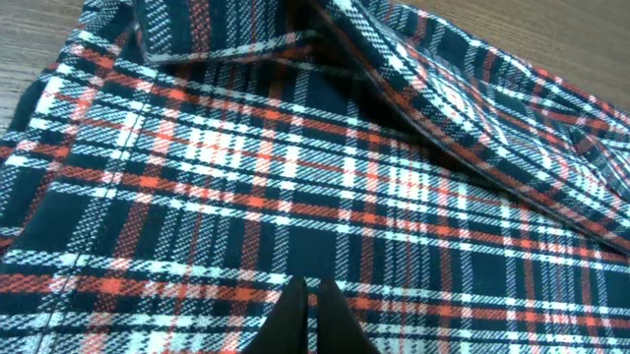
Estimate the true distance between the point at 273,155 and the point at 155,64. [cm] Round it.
6

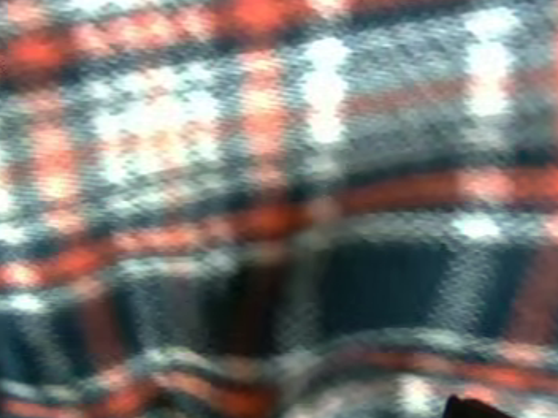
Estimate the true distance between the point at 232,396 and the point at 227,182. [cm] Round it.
5

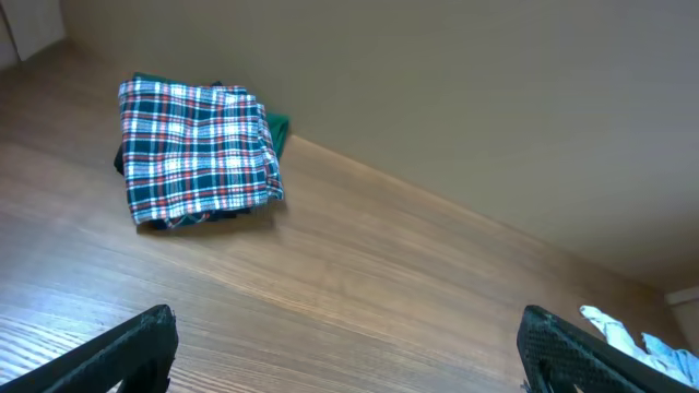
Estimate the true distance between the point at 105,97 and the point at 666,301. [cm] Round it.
142

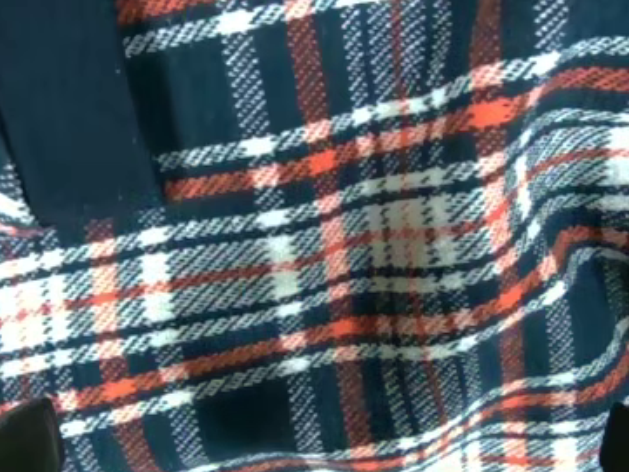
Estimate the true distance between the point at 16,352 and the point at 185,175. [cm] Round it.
6

